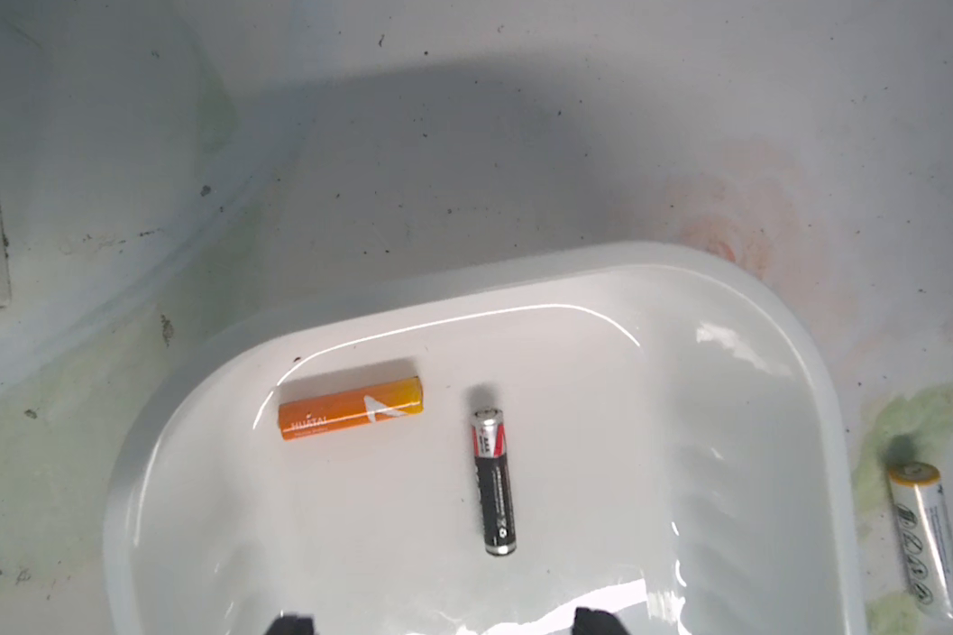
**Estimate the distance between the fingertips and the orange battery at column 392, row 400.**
9.1 cm.

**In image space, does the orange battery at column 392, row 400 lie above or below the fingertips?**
Above.

